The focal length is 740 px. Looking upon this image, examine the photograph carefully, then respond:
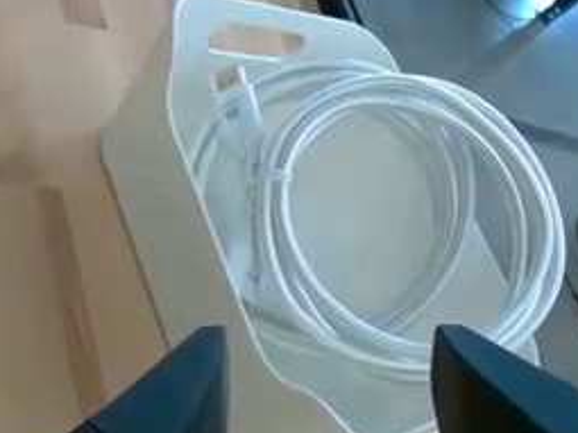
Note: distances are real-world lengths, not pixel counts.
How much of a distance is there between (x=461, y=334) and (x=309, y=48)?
267 mm

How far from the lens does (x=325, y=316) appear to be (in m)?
0.280

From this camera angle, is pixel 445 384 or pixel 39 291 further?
pixel 39 291

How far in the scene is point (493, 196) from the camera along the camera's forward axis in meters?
0.343

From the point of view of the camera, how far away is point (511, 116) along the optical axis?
2807mm

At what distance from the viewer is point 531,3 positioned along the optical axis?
3580 millimetres

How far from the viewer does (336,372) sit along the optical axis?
0.286 meters

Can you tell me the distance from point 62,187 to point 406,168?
0.517 ft

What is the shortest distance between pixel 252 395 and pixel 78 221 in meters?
0.109

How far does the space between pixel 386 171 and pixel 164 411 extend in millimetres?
282

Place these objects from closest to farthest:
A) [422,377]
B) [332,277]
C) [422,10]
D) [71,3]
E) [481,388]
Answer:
1. [481,388]
2. [422,377]
3. [332,277]
4. [71,3]
5. [422,10]

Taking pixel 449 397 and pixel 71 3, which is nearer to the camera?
pixel 449 397

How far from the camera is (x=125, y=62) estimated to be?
1.236 ft

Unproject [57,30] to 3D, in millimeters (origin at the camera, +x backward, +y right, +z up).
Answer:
(-357, -112, 90)

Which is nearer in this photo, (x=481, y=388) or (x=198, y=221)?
(x=481, y=388)

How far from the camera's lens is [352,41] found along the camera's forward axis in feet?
1.206

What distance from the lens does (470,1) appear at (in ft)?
10.228

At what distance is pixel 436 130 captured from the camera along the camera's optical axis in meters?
0.341

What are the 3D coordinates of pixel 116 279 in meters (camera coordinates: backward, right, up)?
(-0.307, -0.072, -0.027)

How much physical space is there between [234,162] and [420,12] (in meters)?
2.618

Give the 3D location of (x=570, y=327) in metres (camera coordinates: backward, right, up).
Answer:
(-2.270, 0.865, -0.343)

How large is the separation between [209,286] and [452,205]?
12.8cm

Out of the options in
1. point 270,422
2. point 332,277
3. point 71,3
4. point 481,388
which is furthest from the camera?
point 71,3
